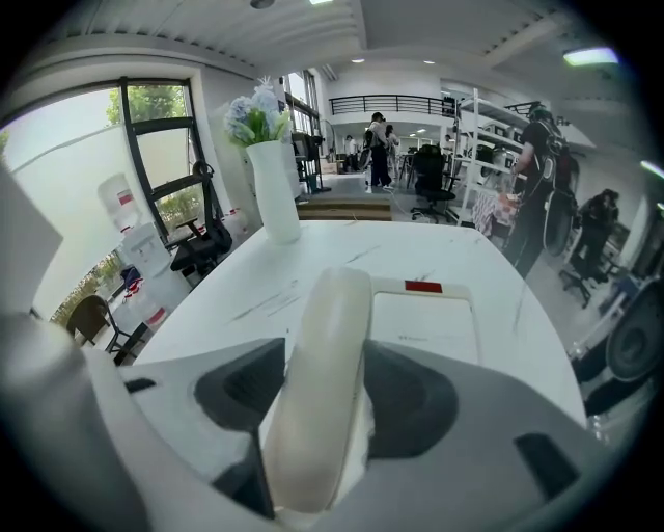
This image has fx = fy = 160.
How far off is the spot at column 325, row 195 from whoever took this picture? I'd say 2.988 m.
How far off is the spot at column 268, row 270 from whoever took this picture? I'd say 0.313 m.
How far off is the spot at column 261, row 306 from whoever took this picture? I'd say 0.239 m.
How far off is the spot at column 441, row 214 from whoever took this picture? I'd say 2.226 m.
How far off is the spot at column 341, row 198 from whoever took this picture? I'd say 2.736 m.
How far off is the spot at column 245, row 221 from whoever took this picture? I'd say 2.107 m.
